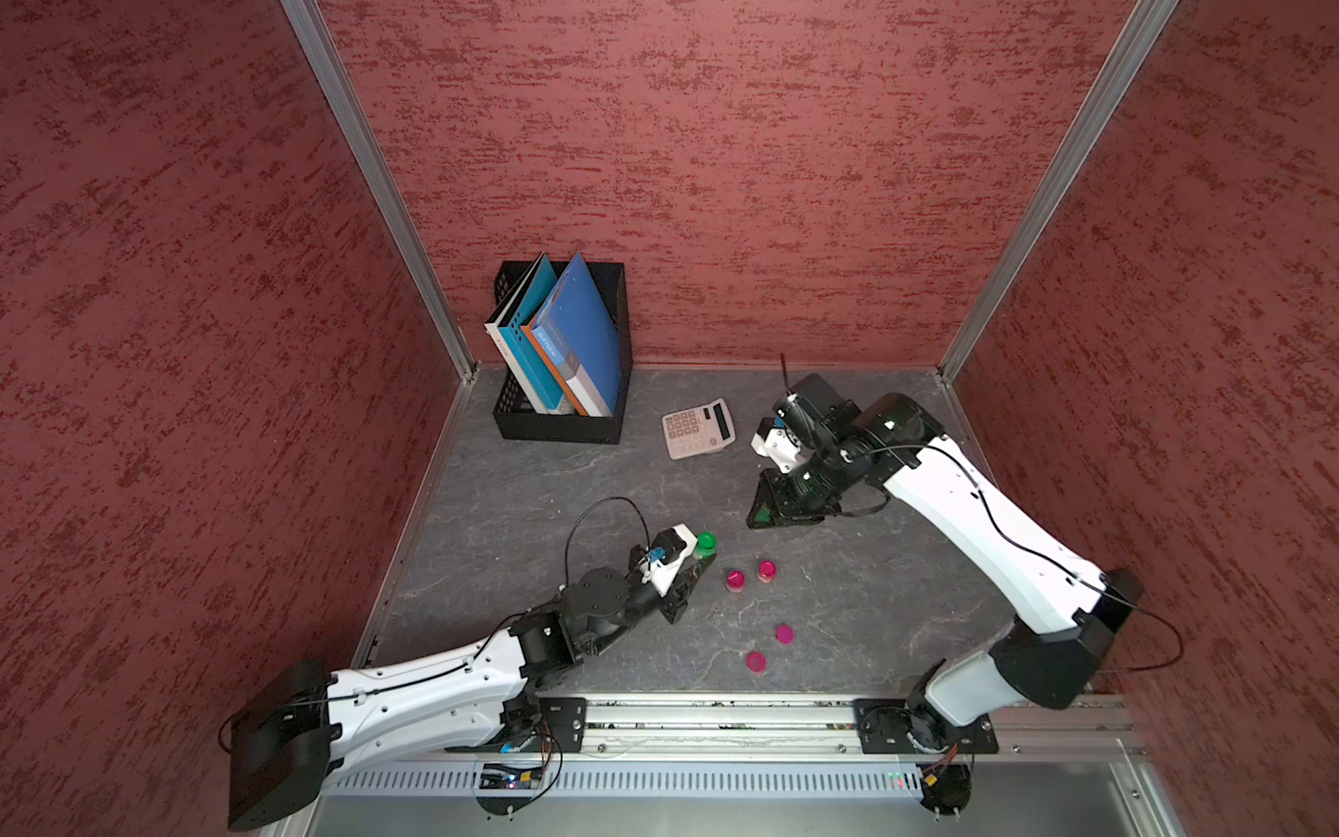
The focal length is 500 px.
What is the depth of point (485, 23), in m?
0.732
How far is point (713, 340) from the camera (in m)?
1.202
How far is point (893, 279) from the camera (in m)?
1.068
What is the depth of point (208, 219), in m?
0.594
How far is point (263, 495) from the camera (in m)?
0.671
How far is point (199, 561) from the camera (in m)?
0.583
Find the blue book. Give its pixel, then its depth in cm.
(579, 332), 106.3 cm
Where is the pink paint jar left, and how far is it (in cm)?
(736, 581), 88.0 cm
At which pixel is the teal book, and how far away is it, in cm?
(540, 280), 96.3 cm
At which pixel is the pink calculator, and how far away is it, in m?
(697, 430), 1.091 m
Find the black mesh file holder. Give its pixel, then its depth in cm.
(515, 409), 113.7 cm
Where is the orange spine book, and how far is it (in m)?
(528, 330), 0.879 m
